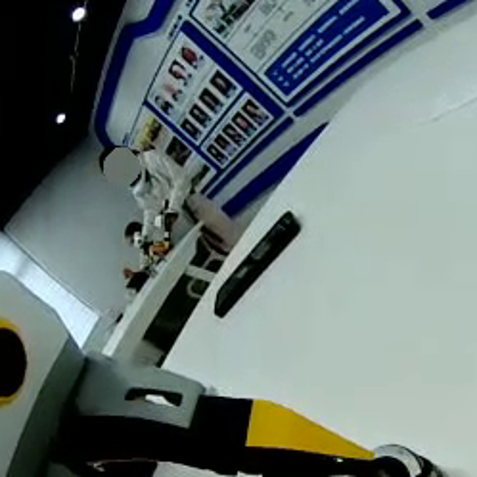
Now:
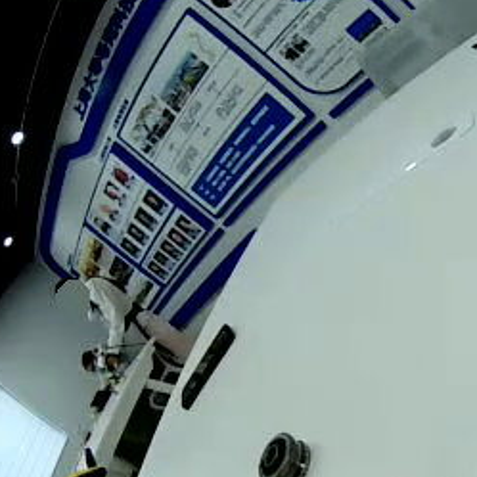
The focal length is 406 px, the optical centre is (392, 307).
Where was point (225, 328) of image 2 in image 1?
[287, 216]
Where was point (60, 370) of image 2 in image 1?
[100, 253]
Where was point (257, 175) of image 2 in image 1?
[338, 67]
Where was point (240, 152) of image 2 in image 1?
[323, 41]
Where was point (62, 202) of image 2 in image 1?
[122, 80]
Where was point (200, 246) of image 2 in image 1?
[265, 133]
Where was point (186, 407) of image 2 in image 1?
[220, 315]
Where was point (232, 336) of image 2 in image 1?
[296, 225]
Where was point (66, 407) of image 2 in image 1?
[101, 287]
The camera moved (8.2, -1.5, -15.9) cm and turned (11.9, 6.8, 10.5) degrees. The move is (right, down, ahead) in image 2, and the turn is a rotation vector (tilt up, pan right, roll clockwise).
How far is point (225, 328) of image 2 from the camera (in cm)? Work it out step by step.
Same point in image 1: (287, 216)
Lens distortion: too large to triangulate
Depth by eye ≈ 64.2 cm
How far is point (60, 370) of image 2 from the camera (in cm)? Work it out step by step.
Same point in image 1: (100, 253)
Lens distortion: too large to triangulate
Depth by eye ≈ 307.5 cm
